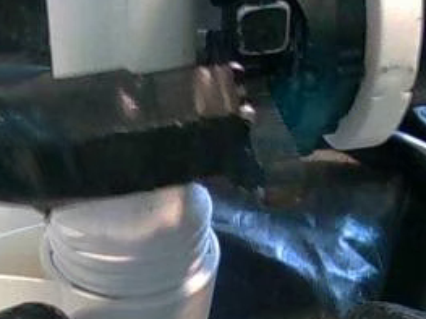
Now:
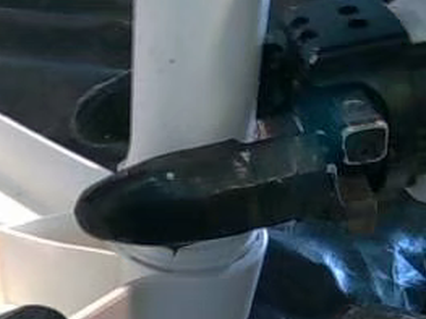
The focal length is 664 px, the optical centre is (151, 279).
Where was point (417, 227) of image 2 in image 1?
[365, 215]
